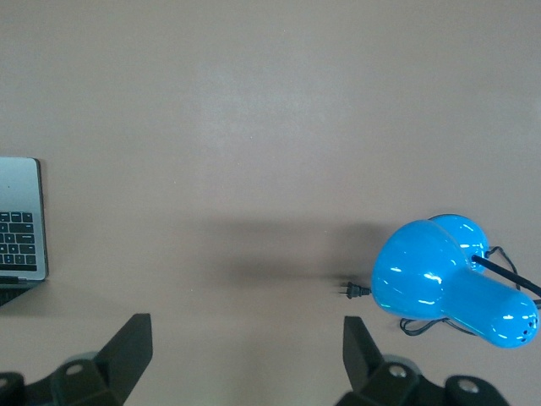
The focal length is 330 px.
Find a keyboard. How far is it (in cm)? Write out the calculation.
Position in the image: (18, 249)
Opposite edges: (18, 211), (18, 270)
Size in pixels = 270 − 211 = 59 px
Actual size ≈ 10.3 cm
Depth = focal length × actual size / size in pixels = 330 × 10.3 / 59 = 57.6 cm
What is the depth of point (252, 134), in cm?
53.8
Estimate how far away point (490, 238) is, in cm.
56.5
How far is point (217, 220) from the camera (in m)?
0.559
